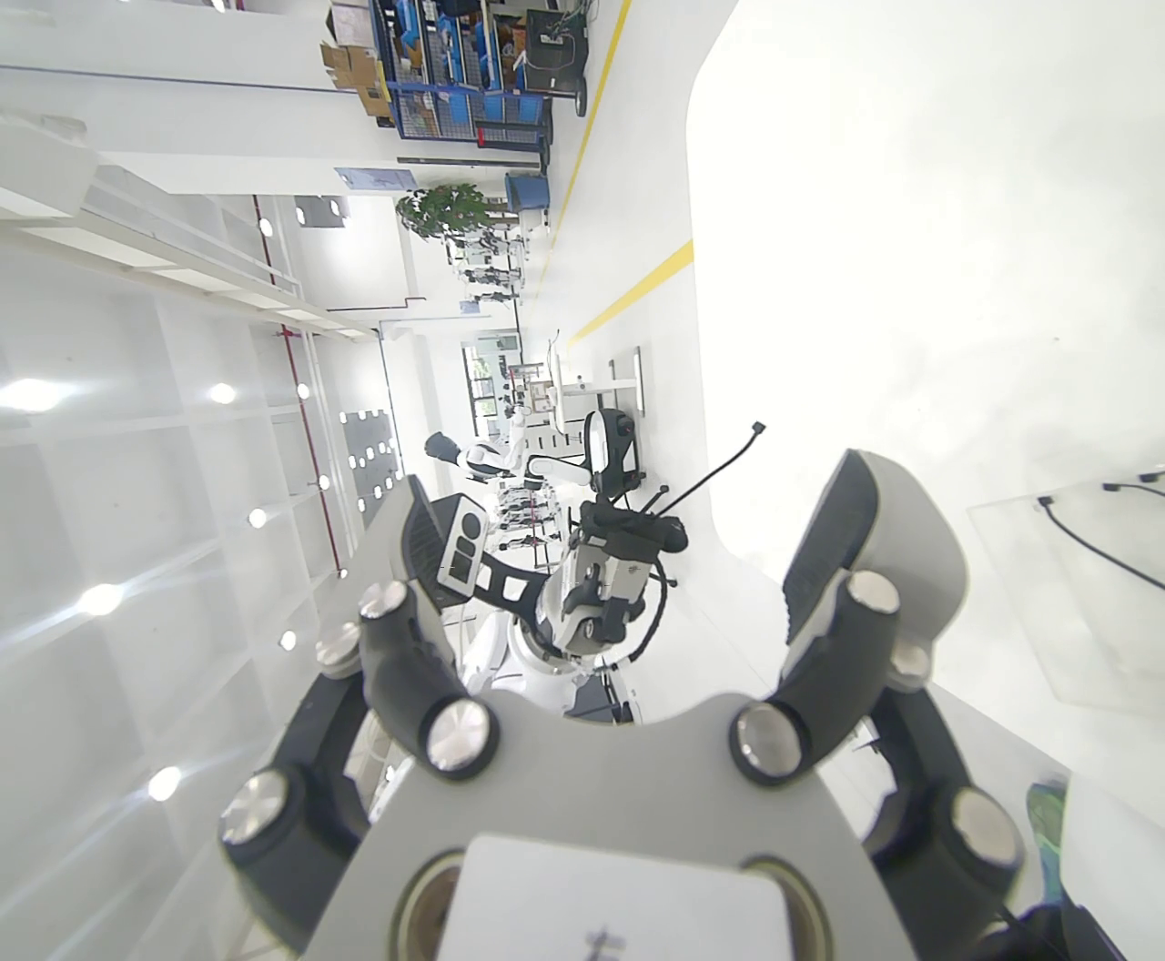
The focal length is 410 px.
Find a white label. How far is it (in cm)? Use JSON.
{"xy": [528, 899], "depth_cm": 4.1}
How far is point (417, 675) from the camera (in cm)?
6.8
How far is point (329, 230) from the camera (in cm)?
593.3
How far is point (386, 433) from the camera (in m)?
6.425
